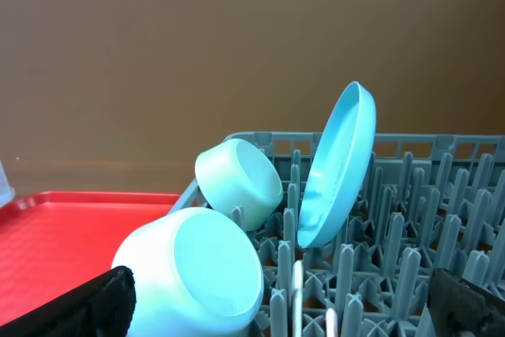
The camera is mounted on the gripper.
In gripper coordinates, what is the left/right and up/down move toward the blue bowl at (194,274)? 5.9 centimeters left; 8.0 centimeters down
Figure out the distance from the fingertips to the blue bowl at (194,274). About 13.2 centimeters
